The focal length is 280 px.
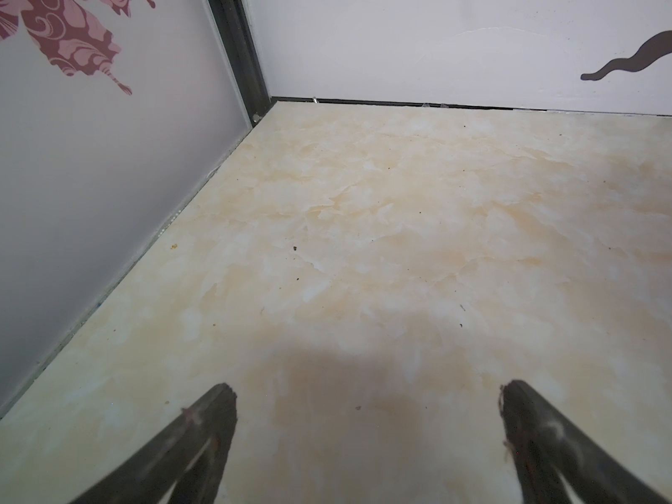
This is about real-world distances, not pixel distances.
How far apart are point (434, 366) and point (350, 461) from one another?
0.066 m

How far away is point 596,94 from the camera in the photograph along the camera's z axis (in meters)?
0.323

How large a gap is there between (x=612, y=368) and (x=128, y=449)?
0.276m

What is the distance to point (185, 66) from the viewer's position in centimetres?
34.6

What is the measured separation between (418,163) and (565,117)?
206mm

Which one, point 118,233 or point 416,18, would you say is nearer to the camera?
point 118,233

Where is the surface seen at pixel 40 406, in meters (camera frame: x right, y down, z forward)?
(-0.174, 0.086, 0.193)

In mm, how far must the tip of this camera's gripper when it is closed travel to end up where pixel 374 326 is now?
95

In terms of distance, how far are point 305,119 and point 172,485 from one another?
37.1 cm

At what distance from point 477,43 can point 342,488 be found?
1.433ft

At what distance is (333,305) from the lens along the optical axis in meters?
0.204

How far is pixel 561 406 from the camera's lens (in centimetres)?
14.5

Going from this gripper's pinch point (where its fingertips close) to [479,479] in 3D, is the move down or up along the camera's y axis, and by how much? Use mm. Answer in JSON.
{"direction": "down", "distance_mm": 56}

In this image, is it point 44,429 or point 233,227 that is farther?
point 233,227

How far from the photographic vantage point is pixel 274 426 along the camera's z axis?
0.539 ft

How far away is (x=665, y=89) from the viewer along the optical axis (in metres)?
0.298

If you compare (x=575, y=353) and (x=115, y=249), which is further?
(x=115, y=249)

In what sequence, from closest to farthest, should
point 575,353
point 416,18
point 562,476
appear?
point 562,476 → point 575,353 → point 416,18

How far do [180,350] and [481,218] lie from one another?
247 mm

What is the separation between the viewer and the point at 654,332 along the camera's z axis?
0.157 m

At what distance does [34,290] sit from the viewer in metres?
0.256

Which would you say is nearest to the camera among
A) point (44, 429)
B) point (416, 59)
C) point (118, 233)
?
point (44, 429)

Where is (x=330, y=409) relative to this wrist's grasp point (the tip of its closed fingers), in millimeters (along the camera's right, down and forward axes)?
(-12, 36, 69)

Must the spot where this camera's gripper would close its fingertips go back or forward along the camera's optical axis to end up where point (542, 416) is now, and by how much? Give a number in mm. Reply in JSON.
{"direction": "back", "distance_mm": 23}

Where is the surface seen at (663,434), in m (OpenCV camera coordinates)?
(0.168, 0.088, 0.130)

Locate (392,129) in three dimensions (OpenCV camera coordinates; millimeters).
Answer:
(72, -143, 339)

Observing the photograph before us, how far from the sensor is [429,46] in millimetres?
346
